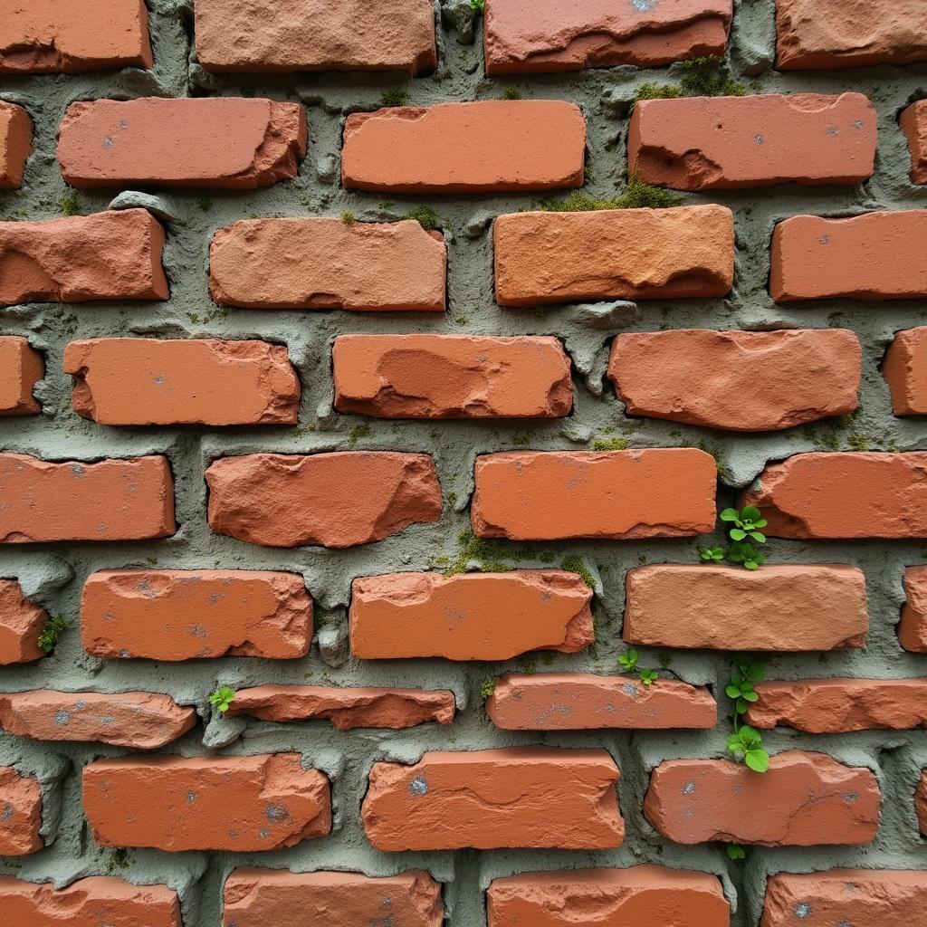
Estimate the distance from the camera to the terracotta brick at [494, 801]. [centimetres] Just the number. 52.5
If you measured the terracotta brick at [494, 801] with a tape, what would you get along its longest side (centimetres)? Just the number. 21.0
